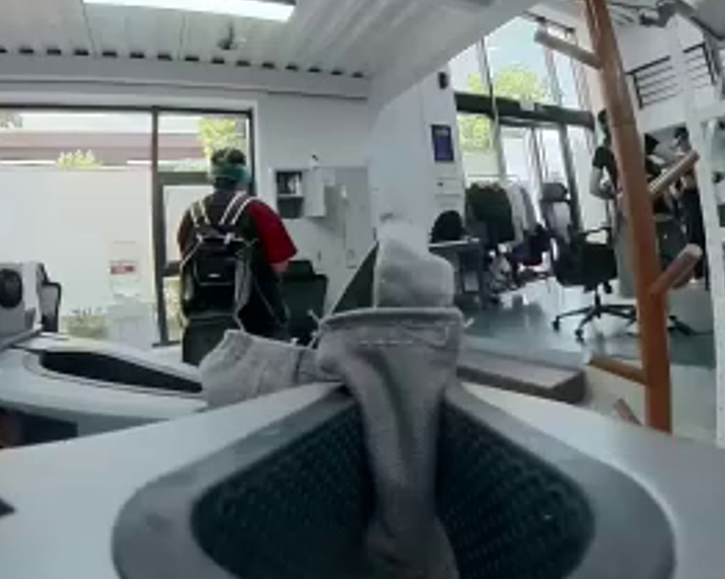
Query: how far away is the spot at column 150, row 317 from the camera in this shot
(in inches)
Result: Approximately 126.9 inches.
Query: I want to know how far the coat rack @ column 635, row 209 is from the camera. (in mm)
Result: Approximately 430 millimeters.
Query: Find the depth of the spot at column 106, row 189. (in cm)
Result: Approximately 346.5 centimeters.
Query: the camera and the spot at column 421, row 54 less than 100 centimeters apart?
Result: No.
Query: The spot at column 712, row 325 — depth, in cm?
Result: Approximately 236.7 centimeters.
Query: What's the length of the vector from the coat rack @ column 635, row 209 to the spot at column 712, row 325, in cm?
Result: Approximately 284.1 centimeters.
